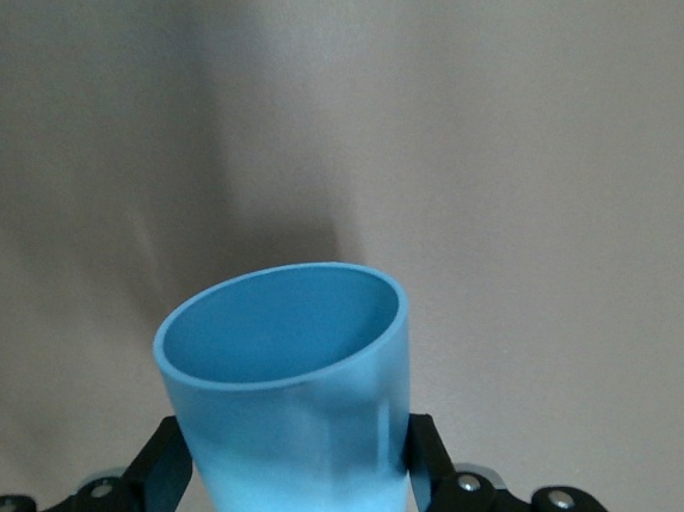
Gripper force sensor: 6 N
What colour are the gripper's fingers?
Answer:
The gripper's fingers are black.
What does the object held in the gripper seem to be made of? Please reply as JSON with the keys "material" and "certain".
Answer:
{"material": "plastic", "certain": false}
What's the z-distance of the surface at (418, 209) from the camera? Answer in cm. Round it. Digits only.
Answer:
20
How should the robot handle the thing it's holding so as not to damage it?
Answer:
Grip it gently but firmly from both sides, without squeezing hard enough to bend its walls.
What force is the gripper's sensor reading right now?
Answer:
6 N
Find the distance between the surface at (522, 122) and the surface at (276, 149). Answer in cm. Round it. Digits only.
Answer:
11
